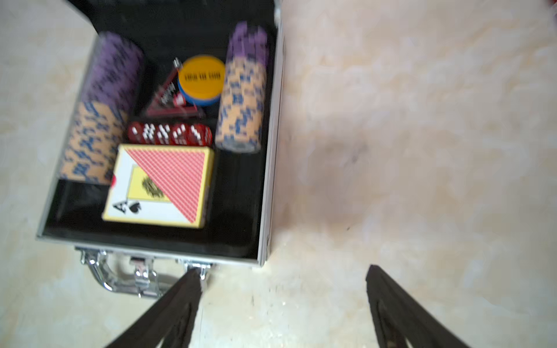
What horizontal-and-vertical displacement aligns the gripper with the card deck at (163, 183)? A rough figure will do. Tell me briefly.
103 millimetres left and 2 millimetres up, then it's aligned.
Teleop check — nudging the hand 220 millimetres forward, would it still be short of the card deck at (163, 183)? Reply YES or NO.
NO
